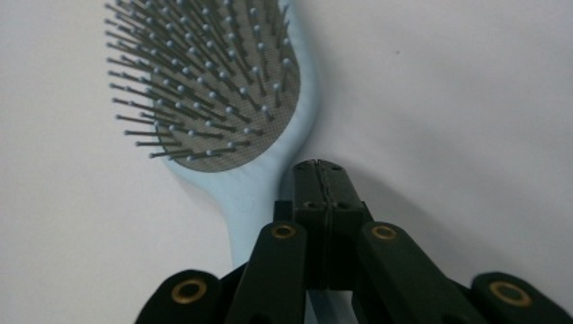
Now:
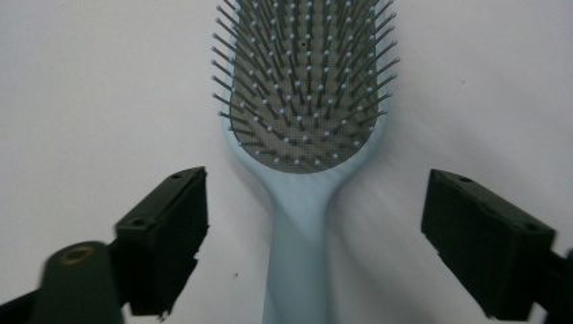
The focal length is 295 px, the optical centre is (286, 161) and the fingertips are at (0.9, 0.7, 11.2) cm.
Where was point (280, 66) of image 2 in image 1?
[184, 67]
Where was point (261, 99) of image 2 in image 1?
[173, 104]
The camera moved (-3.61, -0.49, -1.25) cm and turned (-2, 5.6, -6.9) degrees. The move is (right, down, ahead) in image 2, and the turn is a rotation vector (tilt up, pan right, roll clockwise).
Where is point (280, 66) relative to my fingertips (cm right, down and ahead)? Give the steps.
Match in image 1: (184, 67)
Lens distortion: small
Corrected for the turn = (184, 67) rotated by (2, -5.6, 6.9) degrees = (163, 38)
Shift in x = 163 - 280 = -117 px
Pixels from centre = 163 - 286 = -123 px
Depth = (focal length × move right - pixels from centre × move ahead) / shift = (295 × (-3.61) - (-123) × (-1.25)) / (-117) = (-1064.95 - 153.75) / (-117) = -1218.7 / (-117) = 10.4 cm
Right of the camera = (x - centre x) × depth / focal length = (280 - 286) × 10.4 / 295 = -0.2 cm
Down from the camera = (y - centre y) × depth / focal length = (66 - 161) × 10.4 / 295 = -3.3 cm
Offset = (right, down, depth) - fingertips = (-0.2, -3.3, 10.4) - (0.9, 0.7, 11.2) = (-1.1, -4.0, -0.8) cm
Between the fingers? no
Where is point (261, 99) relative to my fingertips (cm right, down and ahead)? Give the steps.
Match in image 1: (173, 104)
Lens distortion: small
Corrected for the turn = (173, 104) rotated by (2, -5.6, 6.9) degrees = (146, 75)
Shift in x = 146 - 261 = -115 px
Pixels from centre = 146 - 286 = -140 px
Depth = (focal length × move right - pixels from centre × move ahead) / shift = (295 × (-3.61) - (-140) × (-1.25)) / (-115) = (-1064.95 - 175) / (-115) = -1239.95 / (-115) = 10.8 cm
Right of the camera = (x - centre x) × depth / focal length = (261 - 286) × 10.8 / 295 = -0.9 cm
Down from the camera = (y - centre y) × depth / focal length = (99 - 161) × 10.8 / 295 = -2.3 cm
Offset = (right, down, depth) - fingertips = (-0.9, -2.3, 10.8) - (0.9, 0.7, 11.2) = (-1.8, -3.0, -0.4) cm
Between the fingers? no
